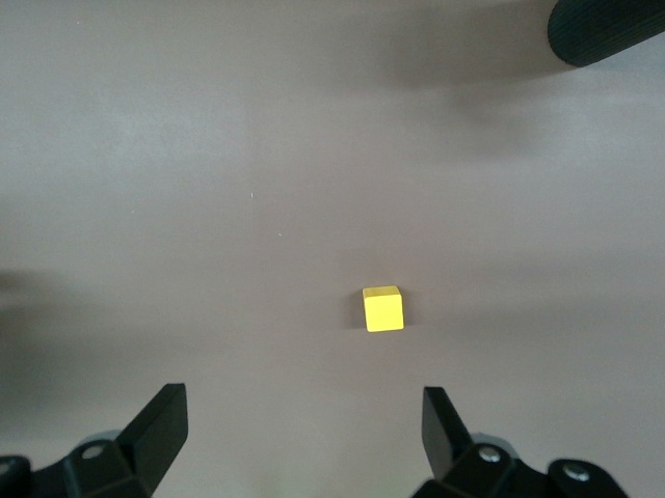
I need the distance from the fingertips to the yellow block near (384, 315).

15.2 inches

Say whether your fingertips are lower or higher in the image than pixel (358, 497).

higher

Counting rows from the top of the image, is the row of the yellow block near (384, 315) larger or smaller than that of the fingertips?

smaller

